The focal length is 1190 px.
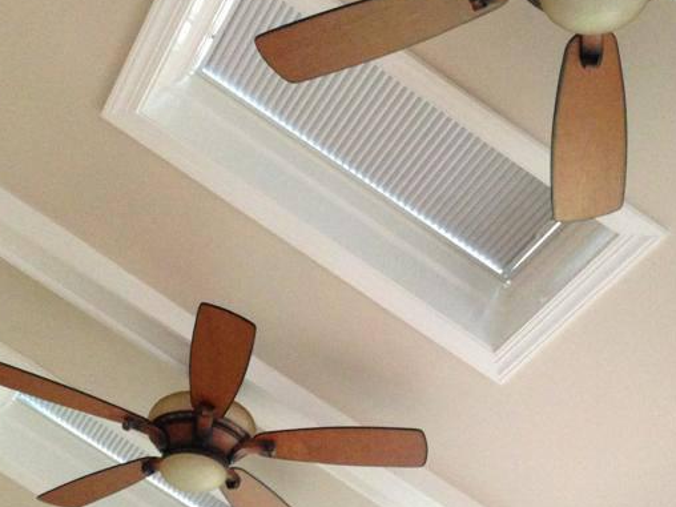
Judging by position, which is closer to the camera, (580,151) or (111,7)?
(580,151)

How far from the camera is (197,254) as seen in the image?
3.36 metres

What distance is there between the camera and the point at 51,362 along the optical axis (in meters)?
3.96

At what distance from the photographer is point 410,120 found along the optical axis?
10.1 feet

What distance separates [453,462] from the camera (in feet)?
11.5

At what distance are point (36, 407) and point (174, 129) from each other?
1898 millimetres

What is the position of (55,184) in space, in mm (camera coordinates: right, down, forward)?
(-804, -196, 3391)

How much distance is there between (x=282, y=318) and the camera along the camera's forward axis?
133 inches

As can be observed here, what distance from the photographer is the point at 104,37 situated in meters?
3.03

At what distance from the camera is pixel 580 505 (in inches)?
135

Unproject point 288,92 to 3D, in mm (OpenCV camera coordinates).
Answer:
(-132, -427, 3151)

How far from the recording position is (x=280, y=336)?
3439mm

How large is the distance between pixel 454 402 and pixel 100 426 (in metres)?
1.75

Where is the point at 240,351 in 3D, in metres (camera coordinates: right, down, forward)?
(-0.24, 0.24, 2.90)

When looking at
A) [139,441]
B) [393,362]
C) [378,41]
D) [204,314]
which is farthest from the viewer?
[139,441]

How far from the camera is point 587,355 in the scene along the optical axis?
3.06 m

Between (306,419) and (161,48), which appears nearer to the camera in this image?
(161,48)

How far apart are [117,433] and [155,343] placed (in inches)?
42.1

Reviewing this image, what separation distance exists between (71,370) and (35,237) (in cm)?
64

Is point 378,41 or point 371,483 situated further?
point 371,483

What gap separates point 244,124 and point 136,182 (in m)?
0.34

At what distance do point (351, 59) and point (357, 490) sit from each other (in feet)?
6.36

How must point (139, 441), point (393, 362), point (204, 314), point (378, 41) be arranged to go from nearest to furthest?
point (378, 41) < point (204, 314) < point (393, 362) < point (139, 441)
